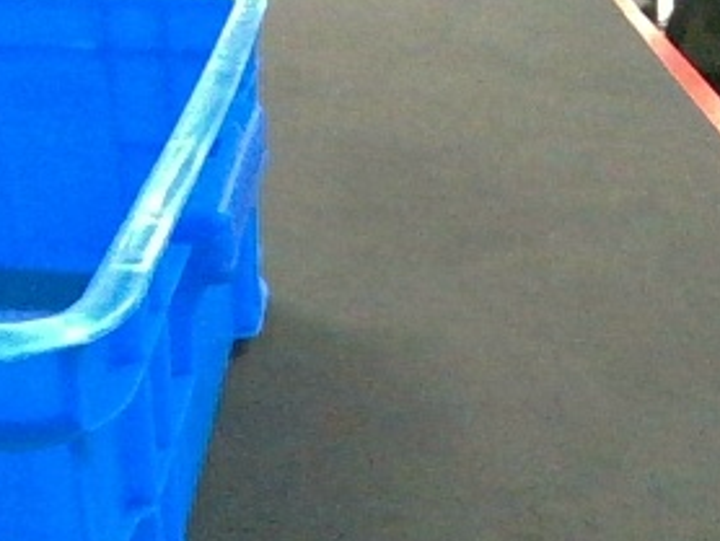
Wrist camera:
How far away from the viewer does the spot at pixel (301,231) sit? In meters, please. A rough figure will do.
0.69 meters.

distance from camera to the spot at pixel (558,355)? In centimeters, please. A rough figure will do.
56 centimeters.

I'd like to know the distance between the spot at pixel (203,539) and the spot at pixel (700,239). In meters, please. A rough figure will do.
0.43 meters.

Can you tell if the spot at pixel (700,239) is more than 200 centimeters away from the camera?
No.

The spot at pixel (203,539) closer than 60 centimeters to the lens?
Yes.

